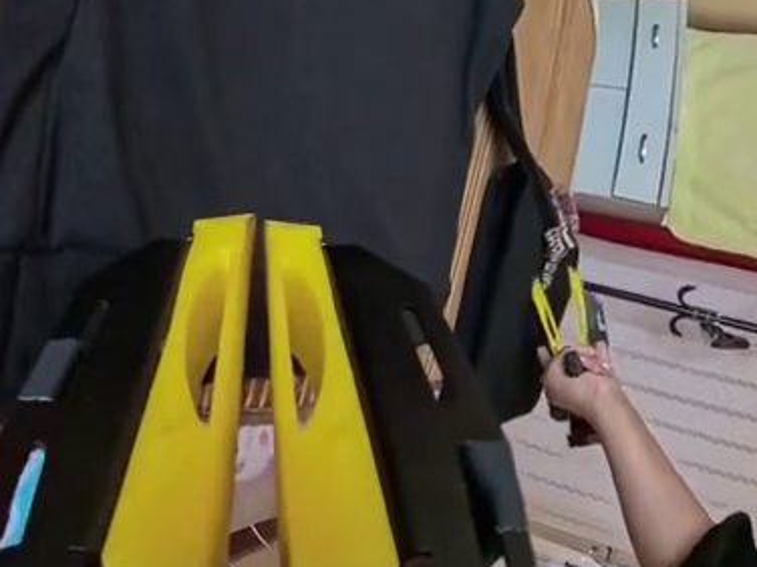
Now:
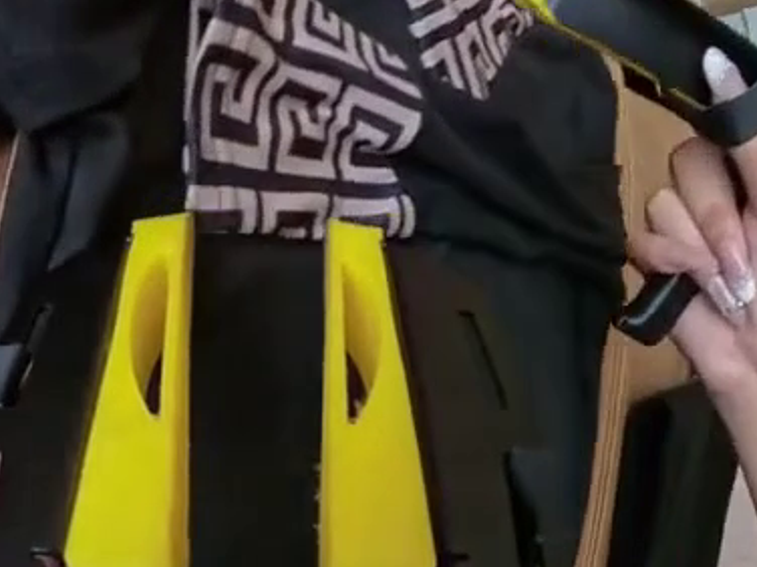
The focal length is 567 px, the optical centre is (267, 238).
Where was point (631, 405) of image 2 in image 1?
[496, 173]
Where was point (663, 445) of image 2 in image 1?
[523, 209]
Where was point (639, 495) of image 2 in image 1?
[496, 256]
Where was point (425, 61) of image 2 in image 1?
out of view
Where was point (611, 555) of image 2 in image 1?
[465, 311]
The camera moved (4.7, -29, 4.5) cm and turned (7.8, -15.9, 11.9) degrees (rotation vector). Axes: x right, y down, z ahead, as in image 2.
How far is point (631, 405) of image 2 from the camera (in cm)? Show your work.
Same point in image 1: (496, 173)
Lens distortion: too large to triangulate
Depth ≈ 61.1 cm
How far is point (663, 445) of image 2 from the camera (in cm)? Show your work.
Same point in image 1: (523, 209)
Lens distortion: too large to triangulate
Depth ≈ 56.5 cm
